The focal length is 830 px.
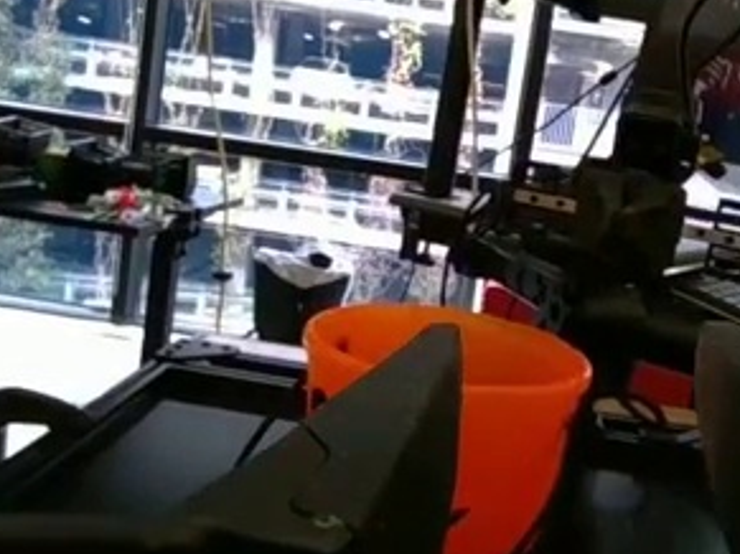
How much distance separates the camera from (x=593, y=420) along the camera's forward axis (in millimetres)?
731

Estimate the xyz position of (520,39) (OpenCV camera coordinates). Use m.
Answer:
(0.599, -0.947, 3.185)

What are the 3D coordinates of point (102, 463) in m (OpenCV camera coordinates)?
(-0.182, 0.128, 0.607)

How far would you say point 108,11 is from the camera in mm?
3528

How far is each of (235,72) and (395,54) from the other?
0.691 m

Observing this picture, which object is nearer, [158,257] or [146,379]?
[146,379]

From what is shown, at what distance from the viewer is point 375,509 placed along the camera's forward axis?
6.8cm

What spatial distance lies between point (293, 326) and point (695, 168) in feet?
9.081

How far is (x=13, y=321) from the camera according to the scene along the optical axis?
11.689ft

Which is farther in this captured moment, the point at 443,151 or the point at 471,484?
the point at 443,151

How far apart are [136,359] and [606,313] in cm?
284.7

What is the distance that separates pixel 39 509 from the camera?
1.768 ft

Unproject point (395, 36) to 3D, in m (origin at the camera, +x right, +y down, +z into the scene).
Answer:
(0.113, -1.021, 3.456)

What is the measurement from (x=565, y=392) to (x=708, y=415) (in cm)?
37.2

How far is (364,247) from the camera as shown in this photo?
142.29 inches

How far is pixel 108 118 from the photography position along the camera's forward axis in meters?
3.631

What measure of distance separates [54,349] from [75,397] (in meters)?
0.513

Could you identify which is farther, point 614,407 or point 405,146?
point 405,146

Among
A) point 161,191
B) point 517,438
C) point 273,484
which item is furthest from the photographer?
point 161,191

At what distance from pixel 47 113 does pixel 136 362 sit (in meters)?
1.180

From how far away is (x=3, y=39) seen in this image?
359.0cm

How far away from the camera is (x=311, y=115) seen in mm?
3564

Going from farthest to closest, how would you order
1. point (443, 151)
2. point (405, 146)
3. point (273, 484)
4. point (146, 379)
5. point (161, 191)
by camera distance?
1. point (405, 146)
2. point (161, 191)
3. point (443, 151)
4. point (146, 379)
5. point (273, 484)
